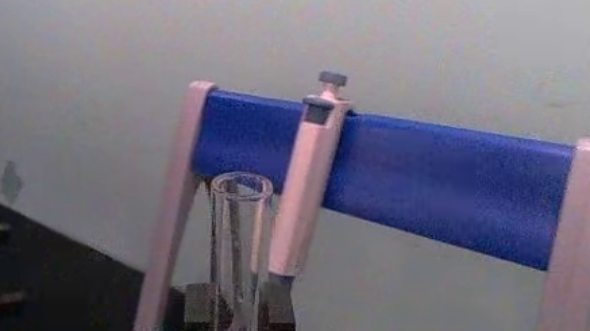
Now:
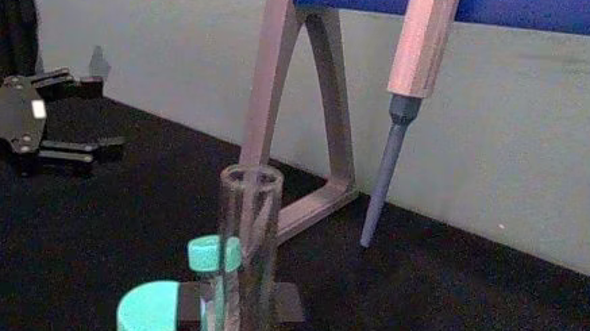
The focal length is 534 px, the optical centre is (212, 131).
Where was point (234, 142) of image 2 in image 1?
[138, 269]
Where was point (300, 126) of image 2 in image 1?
[201, 259]
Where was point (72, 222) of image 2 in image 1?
out of view
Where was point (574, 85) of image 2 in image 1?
[427, 248]
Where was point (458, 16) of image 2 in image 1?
[324, 204]
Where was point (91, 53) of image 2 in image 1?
[3, 167]
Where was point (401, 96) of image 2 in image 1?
[278, 274]
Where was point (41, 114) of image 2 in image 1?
out of view
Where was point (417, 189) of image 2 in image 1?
[305, 328]
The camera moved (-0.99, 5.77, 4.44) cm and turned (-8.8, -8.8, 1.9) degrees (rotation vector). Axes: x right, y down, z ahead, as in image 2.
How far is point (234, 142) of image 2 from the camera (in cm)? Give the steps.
Match in image 1: (138, 269)
Lens distortion: small
Without the rotation = (138, 269) rotated by (8.8, 8.8, -1.9) degrees = (225, 184)
Disparity in y = 184 - 142 = 42 px
Pixels from centre = 184 - 131 = 53 px
Depth = (focal length * move down - pixels from centre * move ahead) / disparity = (534 * 5.77 - 53 * 4.44) / 42 = (3081.18 - 235.32) / 42 = 2845.86 / 42 = 67.8 cm
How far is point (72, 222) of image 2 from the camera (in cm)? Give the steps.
Match in image 1: out of view, so can't triangulate
Depth ≈ 50.0 cm
